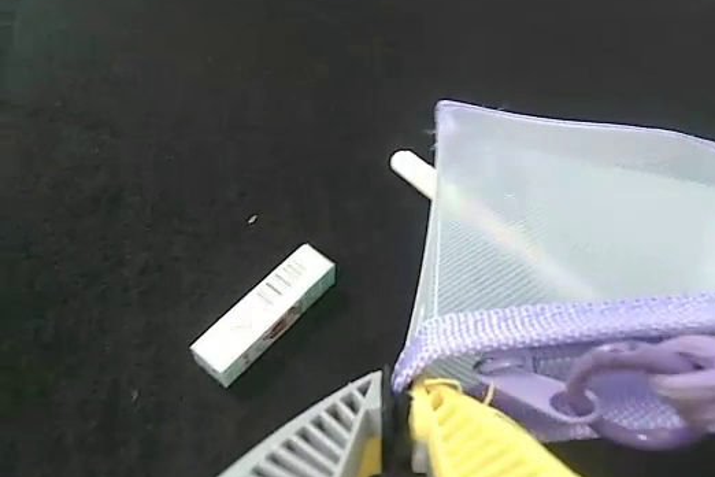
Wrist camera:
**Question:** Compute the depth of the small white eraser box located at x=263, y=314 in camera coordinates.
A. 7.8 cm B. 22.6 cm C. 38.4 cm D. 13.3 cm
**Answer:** B. 22.6 cm

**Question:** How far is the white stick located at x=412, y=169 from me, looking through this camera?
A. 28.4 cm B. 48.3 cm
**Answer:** A. 28.4 cm

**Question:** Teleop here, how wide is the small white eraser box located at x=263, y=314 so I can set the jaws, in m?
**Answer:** 0.021 m

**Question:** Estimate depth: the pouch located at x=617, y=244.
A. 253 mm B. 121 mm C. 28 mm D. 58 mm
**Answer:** A. 253 mm

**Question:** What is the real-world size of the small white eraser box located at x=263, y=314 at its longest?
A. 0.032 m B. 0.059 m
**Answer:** B. 0.059 m

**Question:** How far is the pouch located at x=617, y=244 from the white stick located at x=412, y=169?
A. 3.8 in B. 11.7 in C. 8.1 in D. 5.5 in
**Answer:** A. 3.8 in

